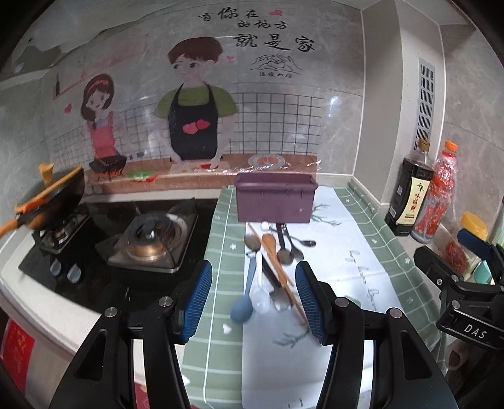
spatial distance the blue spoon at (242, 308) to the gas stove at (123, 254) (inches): 11.7
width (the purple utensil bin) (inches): 7.1
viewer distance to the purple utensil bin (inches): 17.5
